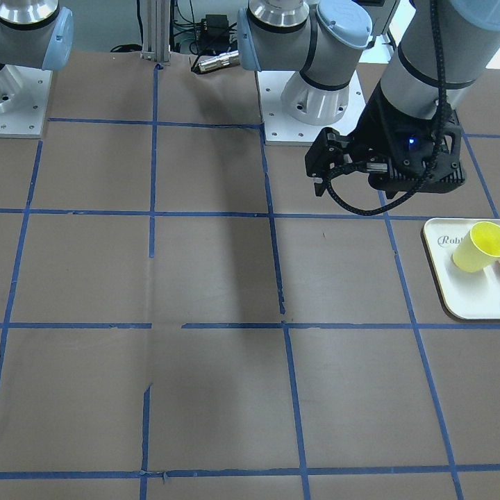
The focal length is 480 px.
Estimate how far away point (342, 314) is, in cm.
87.8
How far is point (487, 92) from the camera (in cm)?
119.8
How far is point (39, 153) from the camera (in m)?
1.035
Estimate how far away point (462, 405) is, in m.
0.806
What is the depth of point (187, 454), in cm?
74.9
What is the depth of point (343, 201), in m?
1.004
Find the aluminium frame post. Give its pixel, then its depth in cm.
(155, 37), 113.7 cm
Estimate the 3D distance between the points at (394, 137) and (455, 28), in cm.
10.6
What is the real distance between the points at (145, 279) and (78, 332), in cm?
15.3
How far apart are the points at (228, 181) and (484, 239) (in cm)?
50.4
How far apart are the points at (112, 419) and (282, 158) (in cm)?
64.0
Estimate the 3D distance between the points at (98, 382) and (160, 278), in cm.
21.7
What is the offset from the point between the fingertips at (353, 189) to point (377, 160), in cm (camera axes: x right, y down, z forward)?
-0.3, -2.1, -8.7
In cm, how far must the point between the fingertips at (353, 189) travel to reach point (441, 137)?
11.9
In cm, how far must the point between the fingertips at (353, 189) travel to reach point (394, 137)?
16.8
